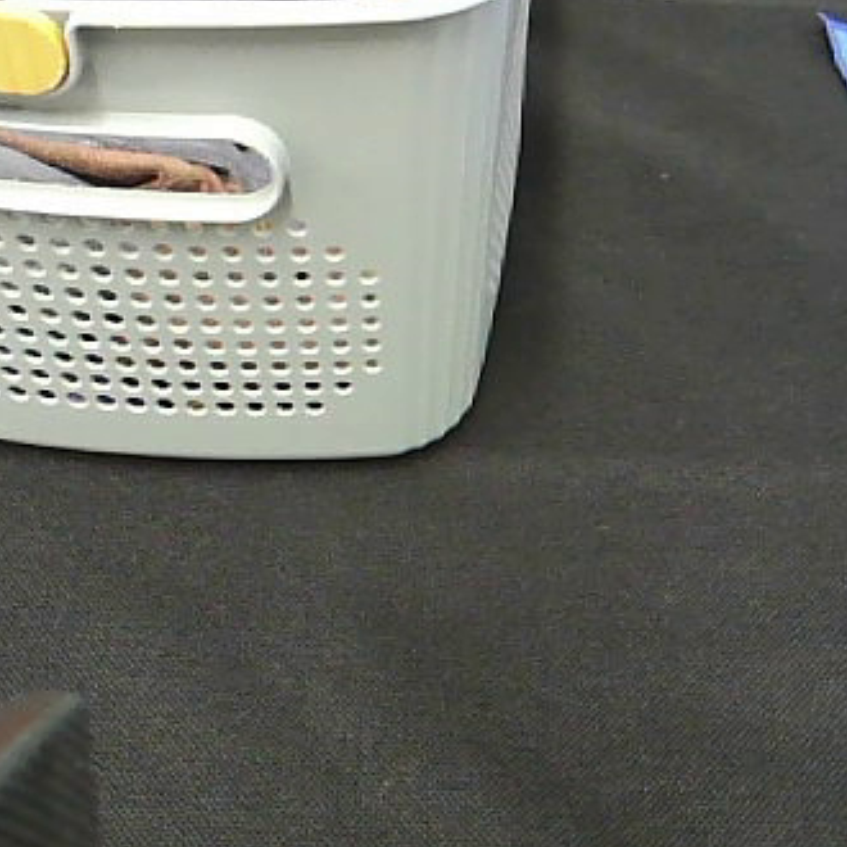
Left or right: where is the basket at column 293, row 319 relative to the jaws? left
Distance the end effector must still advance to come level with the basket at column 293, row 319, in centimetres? 30.4 cm
